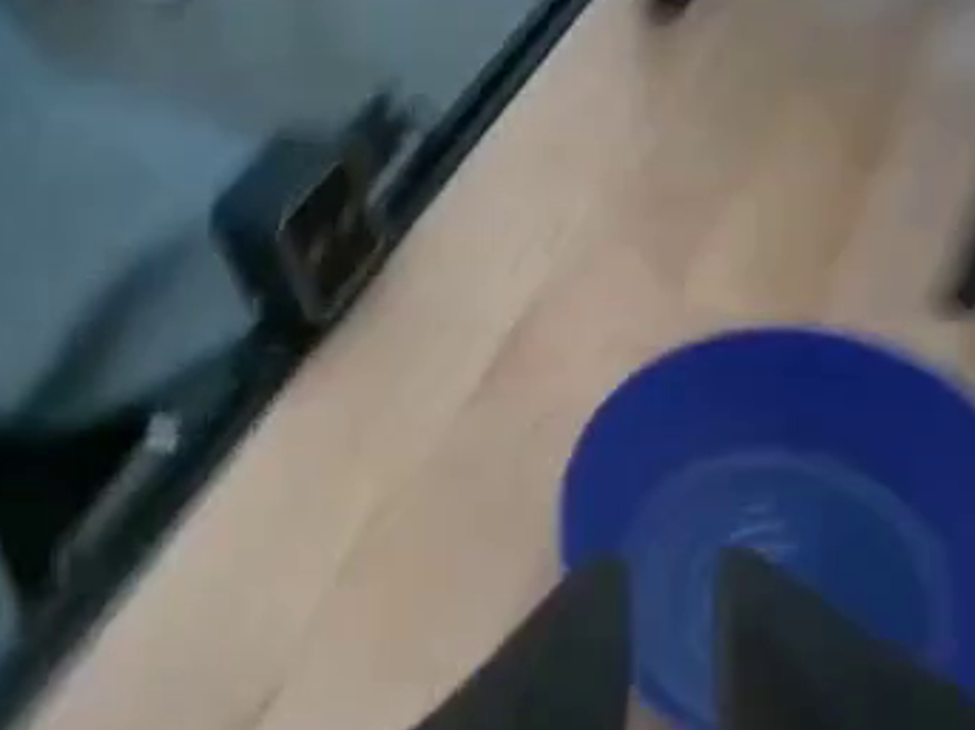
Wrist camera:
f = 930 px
Determine if the end effector, advanced 10 centimeters along its pointing direction, would still be short of the blue bowl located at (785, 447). -> Yes
For the blue bowl, what's the left/right correction for the gripper? Answer in a sentence. -> Laterally, the blue bowl lies away from the gripper tips by 5.0 centimeters to the right.
